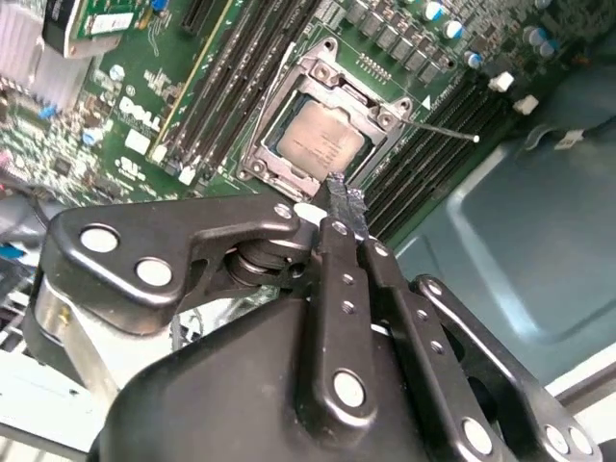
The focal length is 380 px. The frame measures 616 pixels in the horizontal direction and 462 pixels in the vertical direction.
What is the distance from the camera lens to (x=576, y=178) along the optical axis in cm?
17.7

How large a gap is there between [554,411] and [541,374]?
5.6 cm

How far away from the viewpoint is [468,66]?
0.213m

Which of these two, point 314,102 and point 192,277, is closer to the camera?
point 192,277

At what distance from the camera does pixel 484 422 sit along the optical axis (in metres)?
0.070

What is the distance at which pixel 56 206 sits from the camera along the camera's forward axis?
0.282m

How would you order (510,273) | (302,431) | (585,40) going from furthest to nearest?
(585,40)
(510,273)
(302,431)

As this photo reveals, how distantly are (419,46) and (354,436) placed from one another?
206mm

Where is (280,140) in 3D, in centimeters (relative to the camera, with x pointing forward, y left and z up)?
(23.4, 1.6, 5.4)

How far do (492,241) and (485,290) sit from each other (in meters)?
0.032

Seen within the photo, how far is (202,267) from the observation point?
3.75 inches

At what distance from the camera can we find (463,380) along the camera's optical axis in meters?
0.078

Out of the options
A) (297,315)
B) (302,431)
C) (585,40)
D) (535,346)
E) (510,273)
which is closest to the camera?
(302,431)

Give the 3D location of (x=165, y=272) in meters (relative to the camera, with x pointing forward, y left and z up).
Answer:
(0.071, 0.026, -0.008)

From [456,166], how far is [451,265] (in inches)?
2.60

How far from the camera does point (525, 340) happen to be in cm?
15.4

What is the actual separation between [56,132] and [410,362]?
0.848 ft

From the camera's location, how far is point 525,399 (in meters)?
0.086

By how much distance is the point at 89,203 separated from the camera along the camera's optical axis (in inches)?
10.54

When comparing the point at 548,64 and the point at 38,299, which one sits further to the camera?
the point at 548,64

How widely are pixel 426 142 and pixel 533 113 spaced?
62 millimetres

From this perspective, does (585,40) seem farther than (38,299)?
Yes

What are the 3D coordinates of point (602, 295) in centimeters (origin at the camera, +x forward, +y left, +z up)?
(14.1, -11.0, -2.5)
